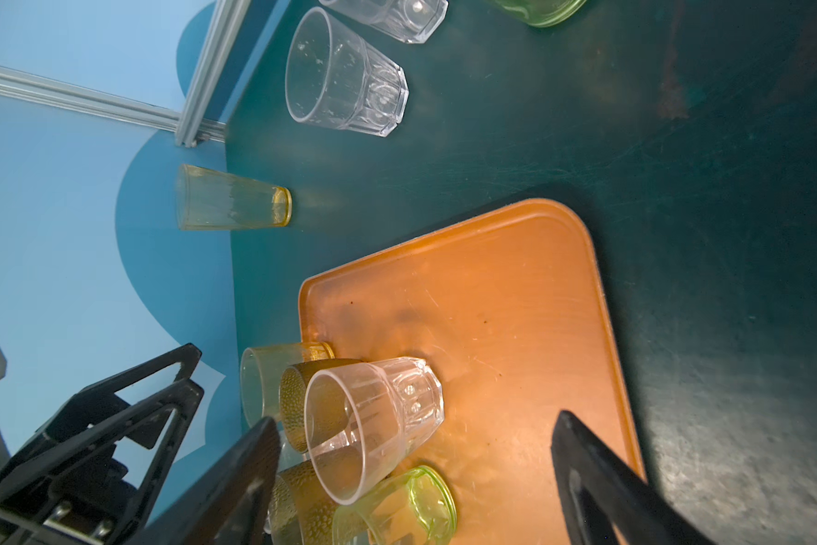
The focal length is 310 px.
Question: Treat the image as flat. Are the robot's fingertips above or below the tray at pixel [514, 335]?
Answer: below

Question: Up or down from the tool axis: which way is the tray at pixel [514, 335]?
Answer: down

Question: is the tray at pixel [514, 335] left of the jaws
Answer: no

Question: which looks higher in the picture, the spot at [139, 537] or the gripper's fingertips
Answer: the gripper's fingertips

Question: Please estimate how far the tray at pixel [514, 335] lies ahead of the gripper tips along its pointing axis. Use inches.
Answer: 4.3 in

